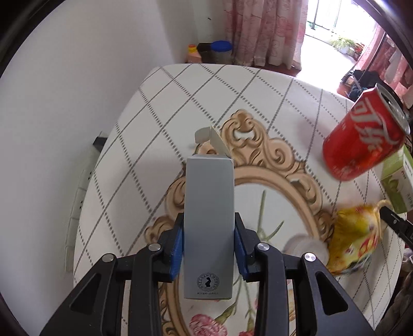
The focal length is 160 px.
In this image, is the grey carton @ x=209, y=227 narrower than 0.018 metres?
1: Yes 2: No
2
